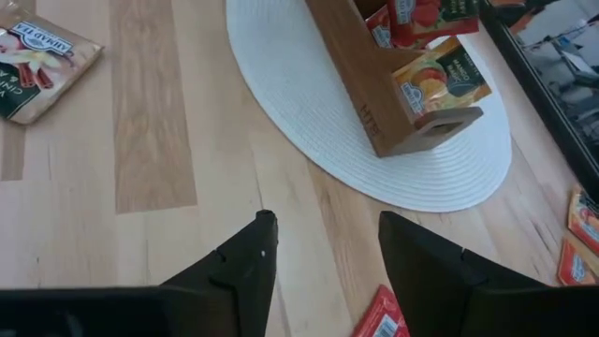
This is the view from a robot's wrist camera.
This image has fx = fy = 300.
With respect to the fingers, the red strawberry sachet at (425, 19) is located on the right.
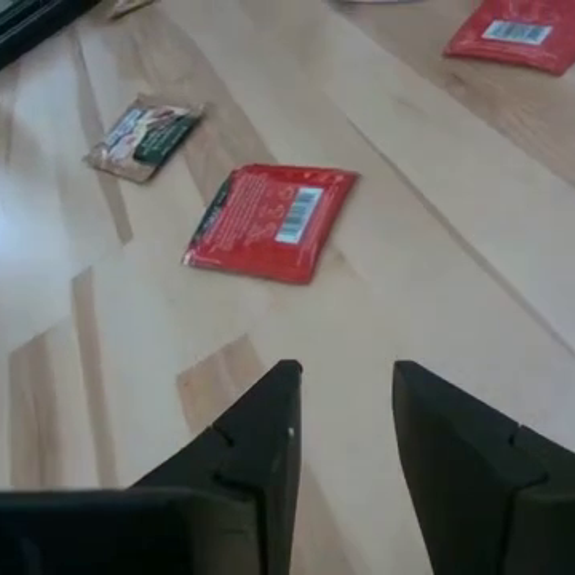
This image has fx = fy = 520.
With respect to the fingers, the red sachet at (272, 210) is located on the left.
